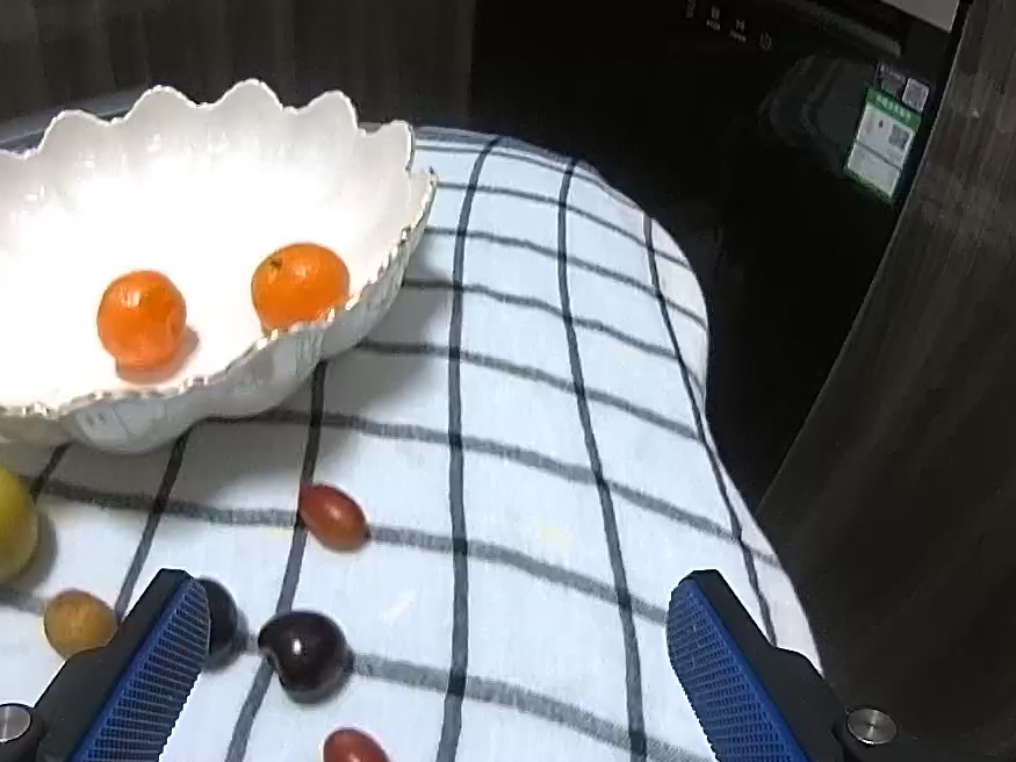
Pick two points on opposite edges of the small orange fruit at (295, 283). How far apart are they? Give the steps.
Physical size ≈ 4.4 cm
Endpoints: (252, 296), (346, 270)
Size in the image = √((346 − 252)² + (296 − 270)²) = 98 px
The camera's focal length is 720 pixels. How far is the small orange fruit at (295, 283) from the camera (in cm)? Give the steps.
Depth = focal length × physical size / size in the image = 720 × 4.4 / 98 = 32.3 cm
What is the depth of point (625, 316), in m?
0.353
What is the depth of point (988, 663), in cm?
37.3
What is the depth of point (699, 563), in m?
0.242
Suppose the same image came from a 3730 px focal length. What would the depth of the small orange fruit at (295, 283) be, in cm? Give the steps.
Depth = focal length × physical size / size in the image = 3730 × 4.4 / 98 = 167.5 cm
